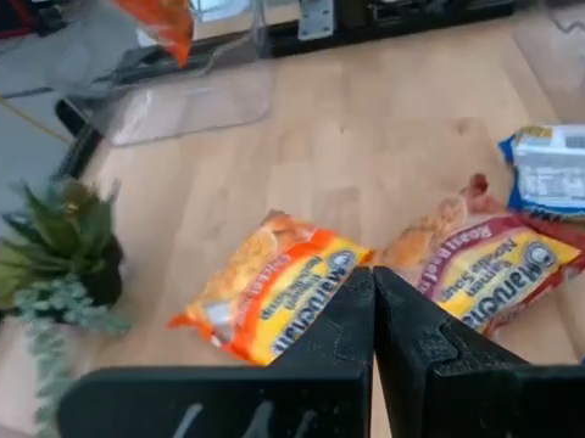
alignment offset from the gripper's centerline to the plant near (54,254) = Left: 22.5 cm / down: 6.9 cm
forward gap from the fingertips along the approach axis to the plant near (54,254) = 17.3 cm
